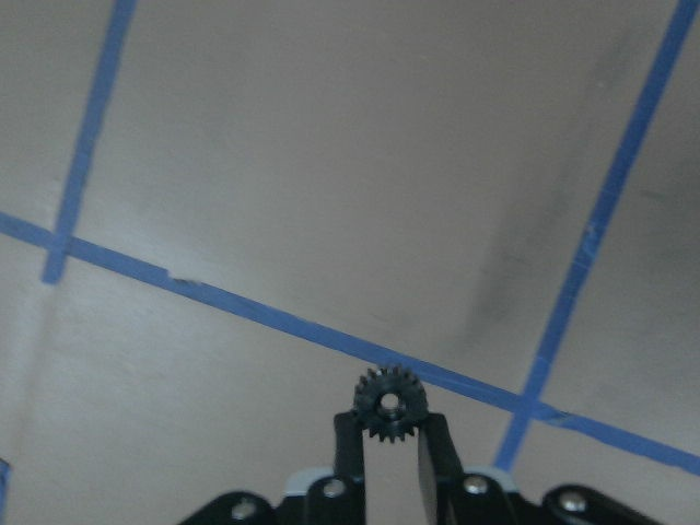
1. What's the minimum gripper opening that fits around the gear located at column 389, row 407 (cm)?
2.2 cm
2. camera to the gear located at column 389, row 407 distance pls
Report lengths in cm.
15.4 cm
